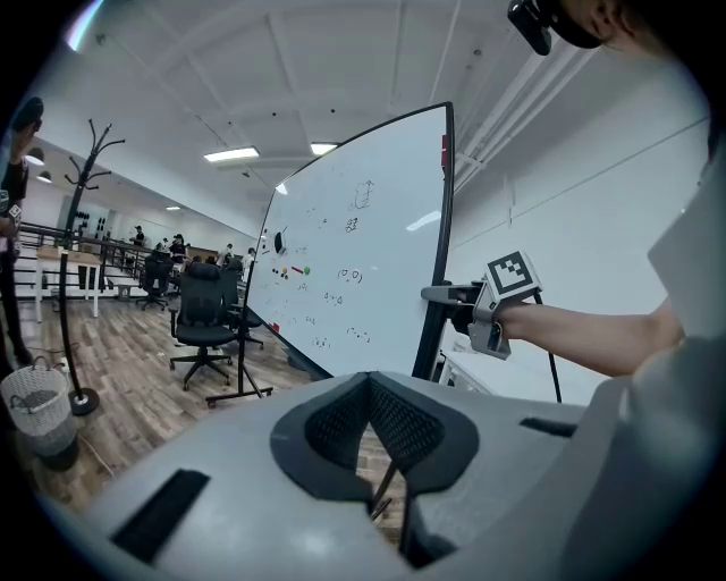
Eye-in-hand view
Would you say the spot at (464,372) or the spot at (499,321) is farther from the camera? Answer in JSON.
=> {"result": "spot at (464,372)"}
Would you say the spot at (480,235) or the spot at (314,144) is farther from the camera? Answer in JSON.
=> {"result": "spot at (480,235)"}
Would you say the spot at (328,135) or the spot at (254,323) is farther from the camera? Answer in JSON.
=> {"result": "spot at (328,135)"}
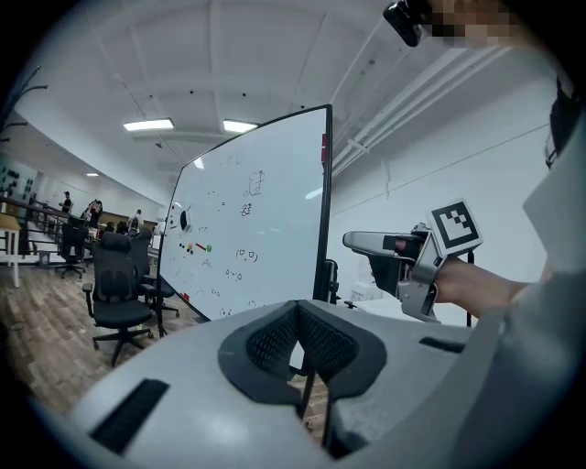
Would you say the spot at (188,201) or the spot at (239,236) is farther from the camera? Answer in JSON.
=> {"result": "spot at (188,201)"}
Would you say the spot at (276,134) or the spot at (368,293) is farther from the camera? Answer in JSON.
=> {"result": "spot at (368,293)"}
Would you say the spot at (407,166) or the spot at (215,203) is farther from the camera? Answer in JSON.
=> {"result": "spot at (407,166)"}
